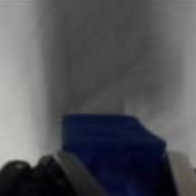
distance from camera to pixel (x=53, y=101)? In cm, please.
It's about 22.1 centimeters away.

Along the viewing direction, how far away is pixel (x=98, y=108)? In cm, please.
That's 22.5 centimeters.

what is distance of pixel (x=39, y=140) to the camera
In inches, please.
8.8 inches from the camera.

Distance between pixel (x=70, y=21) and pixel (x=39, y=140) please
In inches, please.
4.8 inches or so.

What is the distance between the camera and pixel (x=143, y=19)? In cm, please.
Maybe 22.4 centimeters.

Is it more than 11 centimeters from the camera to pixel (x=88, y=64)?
yes

